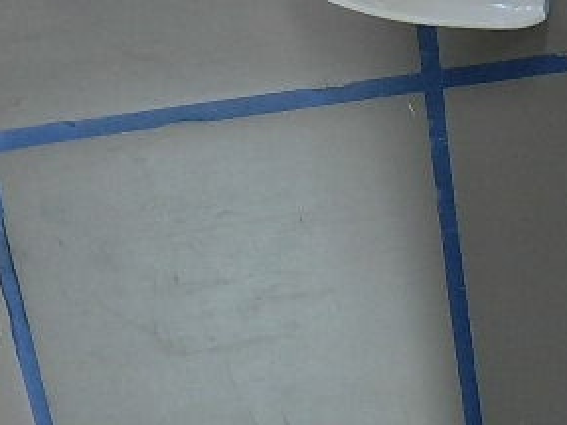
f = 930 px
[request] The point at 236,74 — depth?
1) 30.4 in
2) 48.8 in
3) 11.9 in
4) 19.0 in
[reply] 4
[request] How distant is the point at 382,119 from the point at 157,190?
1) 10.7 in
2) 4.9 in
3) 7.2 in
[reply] 2
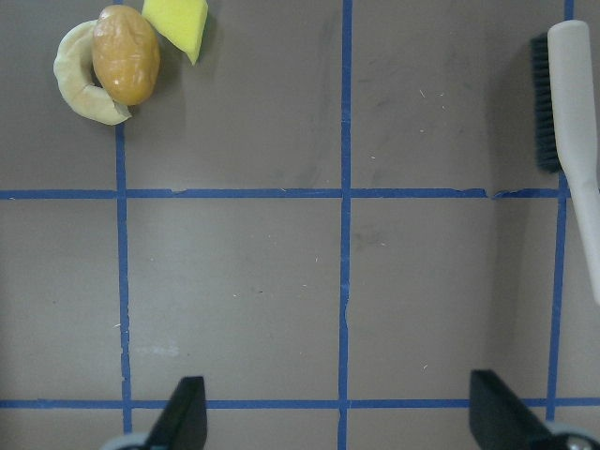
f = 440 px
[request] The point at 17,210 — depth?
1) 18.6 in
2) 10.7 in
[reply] 1
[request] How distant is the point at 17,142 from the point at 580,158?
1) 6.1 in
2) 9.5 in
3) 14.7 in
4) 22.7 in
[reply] 4
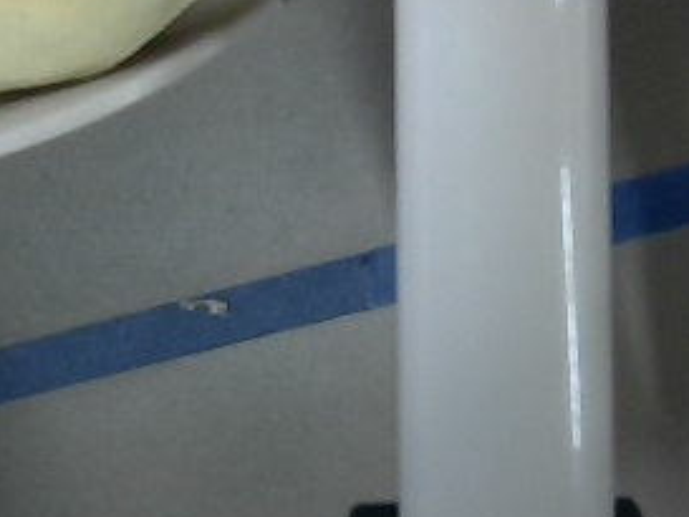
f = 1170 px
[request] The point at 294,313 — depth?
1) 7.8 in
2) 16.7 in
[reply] 1
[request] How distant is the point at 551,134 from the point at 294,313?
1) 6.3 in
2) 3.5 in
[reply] 2
